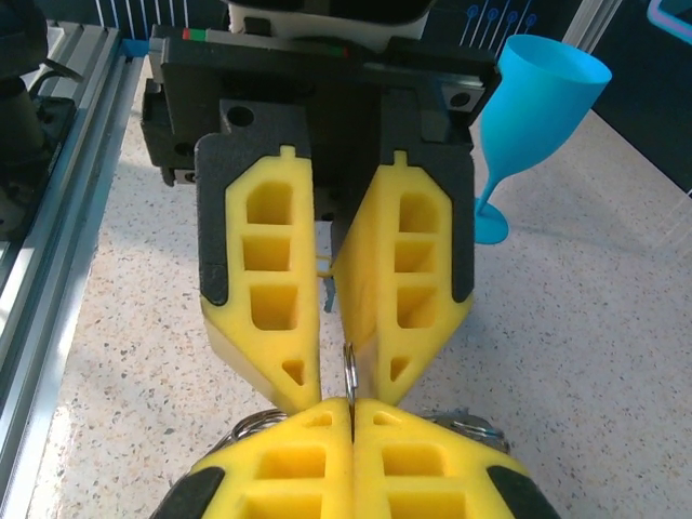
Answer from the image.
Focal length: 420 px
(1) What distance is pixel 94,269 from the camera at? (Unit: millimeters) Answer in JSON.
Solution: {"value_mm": 307}
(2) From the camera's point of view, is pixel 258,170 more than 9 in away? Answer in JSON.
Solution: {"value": false}
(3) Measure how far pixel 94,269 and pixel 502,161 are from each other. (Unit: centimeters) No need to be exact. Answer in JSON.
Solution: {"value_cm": 34}
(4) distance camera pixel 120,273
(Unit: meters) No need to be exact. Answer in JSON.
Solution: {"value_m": 0.31}
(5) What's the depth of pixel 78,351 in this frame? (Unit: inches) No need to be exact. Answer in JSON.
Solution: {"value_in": 10}
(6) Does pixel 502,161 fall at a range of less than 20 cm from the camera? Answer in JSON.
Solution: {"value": false}
